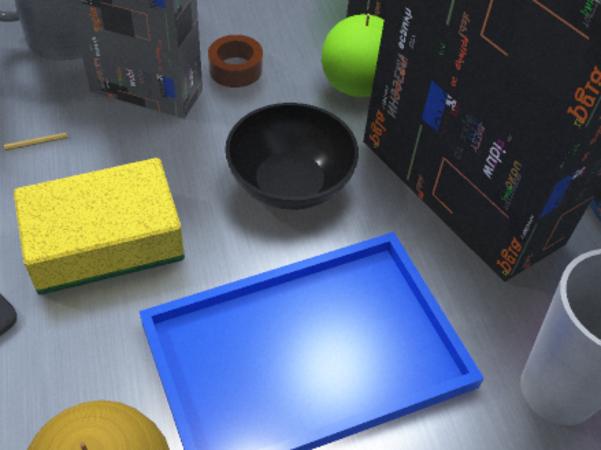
<question>Depth reading at the sponge @ (97, 226)?</question>
<answer>19.7 in</answer>
<question>Where along the depth axis is the tray @ (303, 357), counting from the camera?</question>
<answer>19.3 in</answer>
<question>Depth estimate for the spot at pixel (512, 341), please.</question>
<answer>20.1 in</answer>
<question>how far the tray @ (303, 357) from the sponge @ (97, 226)</question>
<answer>6.5 in</answer>
